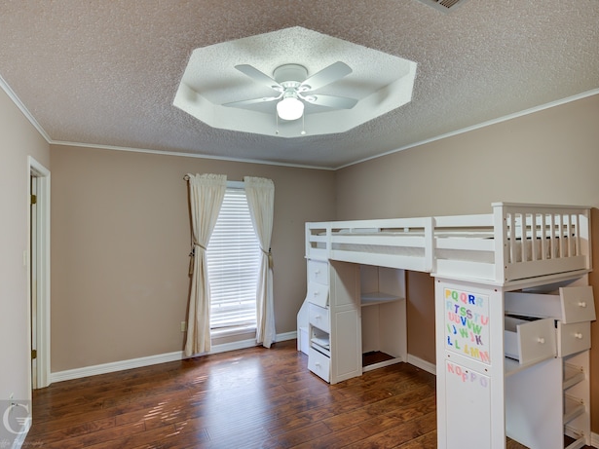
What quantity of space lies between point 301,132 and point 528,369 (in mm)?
2633

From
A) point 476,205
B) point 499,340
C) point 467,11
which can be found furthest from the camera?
point 476,205

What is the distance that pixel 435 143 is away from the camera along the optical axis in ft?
10.8

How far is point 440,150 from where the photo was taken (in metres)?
3.24

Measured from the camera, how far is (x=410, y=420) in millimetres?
2568

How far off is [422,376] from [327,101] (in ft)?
9.07

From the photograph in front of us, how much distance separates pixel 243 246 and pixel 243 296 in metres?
0.63

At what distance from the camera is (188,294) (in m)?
3.87

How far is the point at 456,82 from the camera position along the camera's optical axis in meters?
2.09

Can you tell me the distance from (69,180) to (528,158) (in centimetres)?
420

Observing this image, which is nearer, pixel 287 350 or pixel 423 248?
pixel 423 248

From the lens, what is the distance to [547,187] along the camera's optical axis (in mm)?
2460

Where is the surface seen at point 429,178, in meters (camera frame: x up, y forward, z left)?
(0.47, 3.36, -1.32)

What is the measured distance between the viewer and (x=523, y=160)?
2.60 metres

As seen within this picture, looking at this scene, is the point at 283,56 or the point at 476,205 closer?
the point at 283,56

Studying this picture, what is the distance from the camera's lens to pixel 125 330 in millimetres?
3581

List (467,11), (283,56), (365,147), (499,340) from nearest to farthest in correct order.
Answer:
(467,11)
(499,340)
(283,56)
(365,147)

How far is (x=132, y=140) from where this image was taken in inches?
131

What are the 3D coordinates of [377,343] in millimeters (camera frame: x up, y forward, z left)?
(-1423, 3954, -934)

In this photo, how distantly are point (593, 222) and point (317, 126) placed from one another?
7.53ft

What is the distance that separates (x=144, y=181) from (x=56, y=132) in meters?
0.89

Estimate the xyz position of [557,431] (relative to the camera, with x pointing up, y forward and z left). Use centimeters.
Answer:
(-132, 210, -165)
